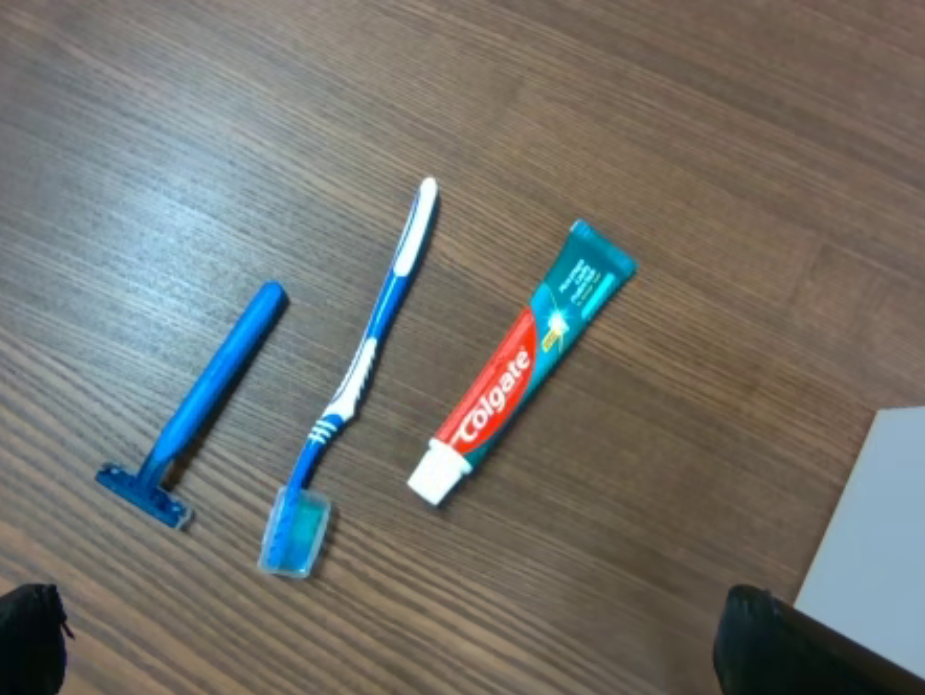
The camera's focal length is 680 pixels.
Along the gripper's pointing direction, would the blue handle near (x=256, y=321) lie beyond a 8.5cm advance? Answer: Yes.
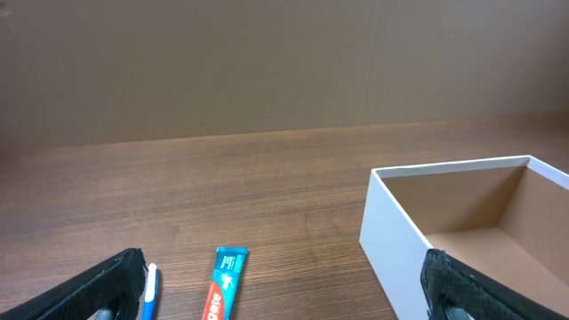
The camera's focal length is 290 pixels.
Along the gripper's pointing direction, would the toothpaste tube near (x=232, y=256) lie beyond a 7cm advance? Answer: Yes.
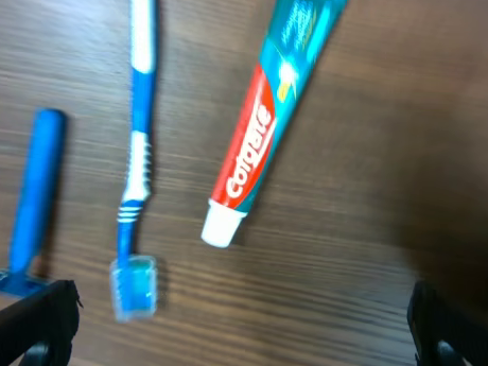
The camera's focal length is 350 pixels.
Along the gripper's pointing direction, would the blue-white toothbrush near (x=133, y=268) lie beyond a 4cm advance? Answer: Yes.
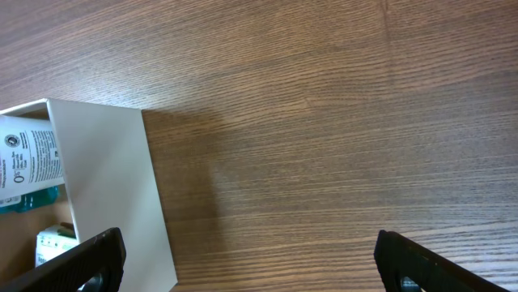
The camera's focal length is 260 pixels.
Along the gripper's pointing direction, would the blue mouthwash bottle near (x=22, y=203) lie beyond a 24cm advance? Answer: No.
